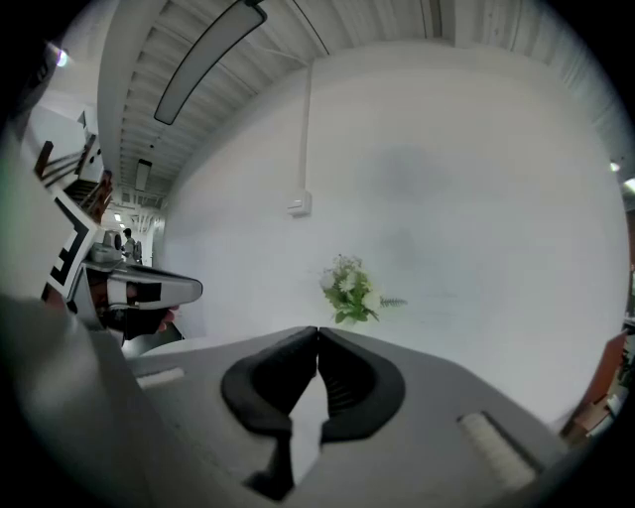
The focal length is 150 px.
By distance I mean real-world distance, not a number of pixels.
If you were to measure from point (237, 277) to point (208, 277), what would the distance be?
15.59 inches

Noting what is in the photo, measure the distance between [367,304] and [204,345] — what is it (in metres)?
0.65

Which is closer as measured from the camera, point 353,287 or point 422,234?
point 353,287

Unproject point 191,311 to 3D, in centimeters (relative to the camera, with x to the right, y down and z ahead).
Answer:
(-123.0, 55.2, 112.9)

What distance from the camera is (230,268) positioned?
79.7 centimetres

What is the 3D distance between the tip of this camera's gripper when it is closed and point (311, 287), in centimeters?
44.9

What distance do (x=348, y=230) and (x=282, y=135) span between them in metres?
0.66

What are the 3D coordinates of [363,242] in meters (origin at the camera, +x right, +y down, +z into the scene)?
(0.142, -0.036, 0.471)

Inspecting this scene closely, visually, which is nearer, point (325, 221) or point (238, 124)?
point (325, 221)

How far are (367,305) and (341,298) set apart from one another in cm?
9.6

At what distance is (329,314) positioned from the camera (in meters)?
0.51

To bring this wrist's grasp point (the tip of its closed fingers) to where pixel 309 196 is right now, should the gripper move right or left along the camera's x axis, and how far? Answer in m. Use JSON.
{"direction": "left", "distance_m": 0.034}

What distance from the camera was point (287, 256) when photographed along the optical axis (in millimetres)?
606

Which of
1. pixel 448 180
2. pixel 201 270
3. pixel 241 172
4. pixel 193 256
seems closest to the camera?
pixel 448 180

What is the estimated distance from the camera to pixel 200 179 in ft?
3.84

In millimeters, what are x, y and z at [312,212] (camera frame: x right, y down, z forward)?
(-29, -158, 563)

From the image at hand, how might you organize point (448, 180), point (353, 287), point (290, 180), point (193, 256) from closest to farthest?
point (353, 287), point (448, 180), point (290, 180), point (193, 256)

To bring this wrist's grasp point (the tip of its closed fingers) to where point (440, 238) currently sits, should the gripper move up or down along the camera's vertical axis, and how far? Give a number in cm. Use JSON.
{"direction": "up", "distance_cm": 9.7}

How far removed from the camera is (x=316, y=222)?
1.811 feet

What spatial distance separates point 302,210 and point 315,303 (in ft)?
1.13

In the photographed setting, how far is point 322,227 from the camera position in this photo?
538 mm

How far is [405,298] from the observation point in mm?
405

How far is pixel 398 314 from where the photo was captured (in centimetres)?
40.9

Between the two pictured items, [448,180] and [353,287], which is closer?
[353,287]

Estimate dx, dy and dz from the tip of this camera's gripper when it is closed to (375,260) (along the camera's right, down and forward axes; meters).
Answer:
(0.182, -0.032, 0.344)

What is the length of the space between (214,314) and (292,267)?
0.80 meters

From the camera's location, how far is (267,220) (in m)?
0.67
